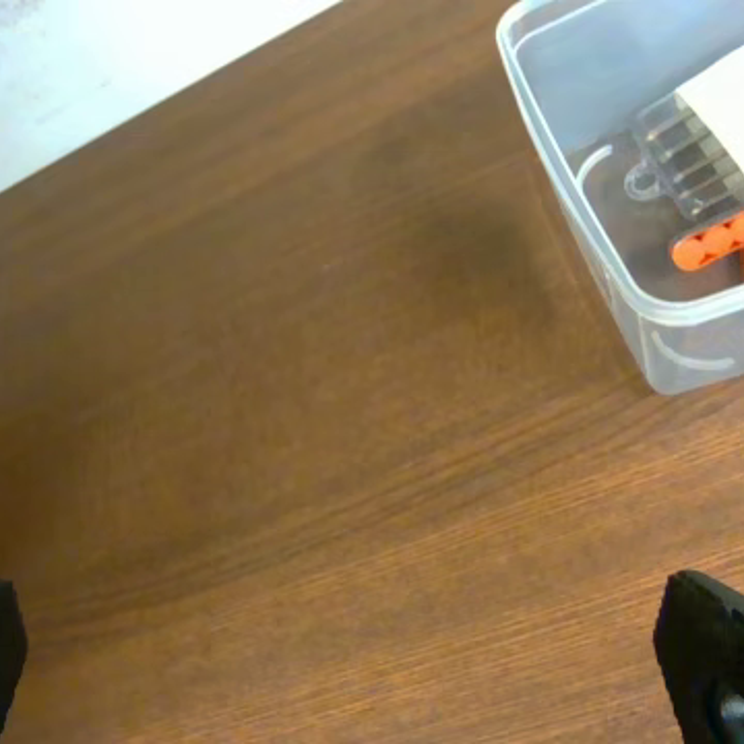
the container seen at column 598, row 60 horizontal side vs hand ... right
estimated depth of the container seen at column 598, row 60 (mm) ... 338
